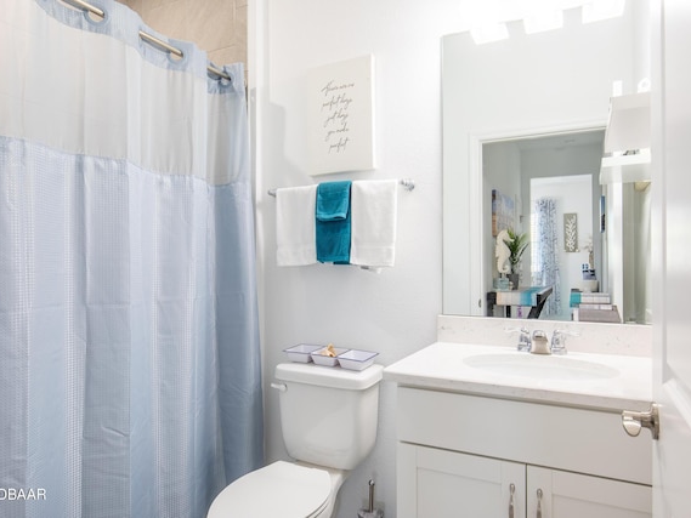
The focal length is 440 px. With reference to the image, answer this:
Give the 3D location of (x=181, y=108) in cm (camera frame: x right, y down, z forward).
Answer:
(-63, -57, 166)

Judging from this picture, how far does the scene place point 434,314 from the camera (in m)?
1.75

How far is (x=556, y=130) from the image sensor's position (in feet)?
5.18

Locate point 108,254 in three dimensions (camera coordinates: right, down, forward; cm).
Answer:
(-73, -1, 134)

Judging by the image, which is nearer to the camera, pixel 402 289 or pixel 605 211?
pixel 605 211

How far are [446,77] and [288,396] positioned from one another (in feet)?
4.60

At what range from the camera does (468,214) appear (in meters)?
1.72

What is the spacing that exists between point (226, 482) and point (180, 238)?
1058 millimetres

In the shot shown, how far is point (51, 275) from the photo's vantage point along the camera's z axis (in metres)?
1.21

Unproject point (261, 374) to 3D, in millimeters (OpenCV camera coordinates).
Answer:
(-388, 533, 2016)

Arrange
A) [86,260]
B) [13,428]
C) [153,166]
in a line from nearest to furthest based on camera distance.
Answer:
[13,428] → [86,260] → [153,166]

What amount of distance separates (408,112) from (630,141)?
79 centimetres

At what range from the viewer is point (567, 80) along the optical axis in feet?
5.12

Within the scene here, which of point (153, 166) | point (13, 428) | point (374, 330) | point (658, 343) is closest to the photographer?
point (658, 343)

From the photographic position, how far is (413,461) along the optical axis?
123cm

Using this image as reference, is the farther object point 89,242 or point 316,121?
point 316,121

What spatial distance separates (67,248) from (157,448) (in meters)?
0.76

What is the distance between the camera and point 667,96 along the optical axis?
652 millimetres

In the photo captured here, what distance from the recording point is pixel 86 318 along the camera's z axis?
51.3 inches

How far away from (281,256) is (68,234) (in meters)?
0.83

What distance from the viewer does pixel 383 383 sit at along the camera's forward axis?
71.3 inches

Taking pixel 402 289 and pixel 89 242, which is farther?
pixel 402 289

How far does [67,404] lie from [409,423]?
0.99 metres
